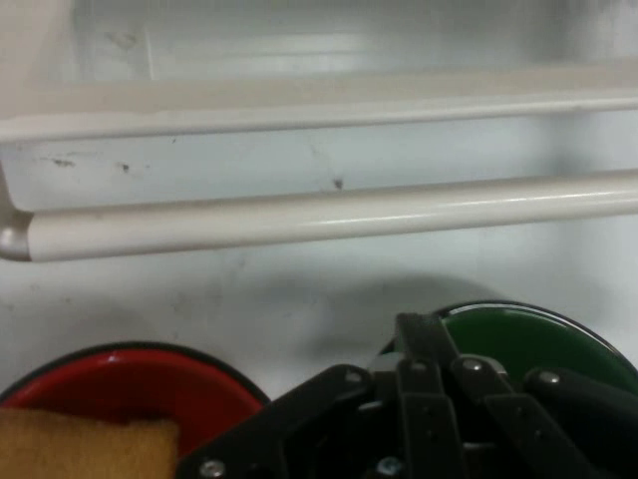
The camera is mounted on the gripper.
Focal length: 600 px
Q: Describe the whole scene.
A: A black gripper reaches in from the bottom over a white, slightly marked surface. A red dish with a dark rim and a tan, soft-looking piece in it sits at the lower left, and a green dish with a dark rim is partly hidden behind the gripper at the right. Off-white horizontal bars cross the upper part of the view.
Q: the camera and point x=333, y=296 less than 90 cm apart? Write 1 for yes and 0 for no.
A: 1
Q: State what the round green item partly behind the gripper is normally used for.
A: Holding or serving food
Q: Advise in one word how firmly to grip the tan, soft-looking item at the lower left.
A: Gently
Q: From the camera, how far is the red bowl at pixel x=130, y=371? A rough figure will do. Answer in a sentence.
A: The range from the camera to the red bowl at pixel x=130, y=371 is 28 cm.
